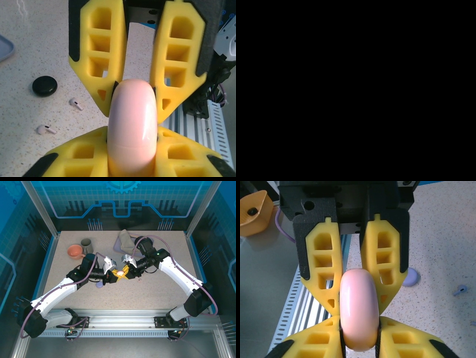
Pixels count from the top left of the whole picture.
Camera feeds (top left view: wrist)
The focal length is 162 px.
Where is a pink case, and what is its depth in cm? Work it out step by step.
Location: (131, 118)
Endpoints: (108, 127), (157, 127)
Size in pixels = 157 - 108 = 49 px
Actual size ~ 1.9 cm
Distance from the camera = focal length * actual size / size in pixels = 162 * 1.9 / 49 = 6.3 cm
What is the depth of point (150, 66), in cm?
49.5
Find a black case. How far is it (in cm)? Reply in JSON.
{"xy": [44, 86], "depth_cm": 33.8}
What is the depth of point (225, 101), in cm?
48.0
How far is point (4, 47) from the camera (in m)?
0.392
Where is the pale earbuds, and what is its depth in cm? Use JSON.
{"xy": [75, 103], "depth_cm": 34.0}
